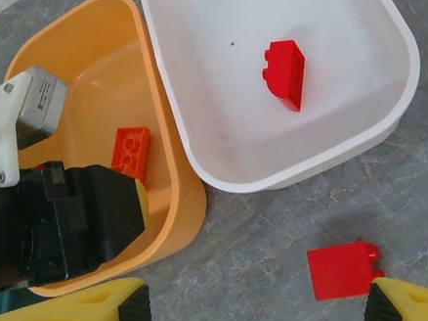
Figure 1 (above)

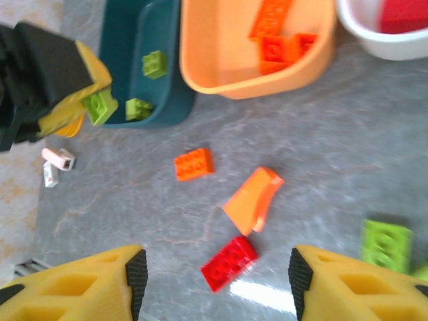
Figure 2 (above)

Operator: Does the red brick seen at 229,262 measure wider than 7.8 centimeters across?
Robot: No.
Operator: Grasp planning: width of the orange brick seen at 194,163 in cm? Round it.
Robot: Just about 4 centimeters.
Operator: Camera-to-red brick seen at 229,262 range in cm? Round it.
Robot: Its depth is about 29 centimeters.
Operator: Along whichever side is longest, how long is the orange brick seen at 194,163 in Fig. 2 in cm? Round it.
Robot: My estimate is 5 centimeters.
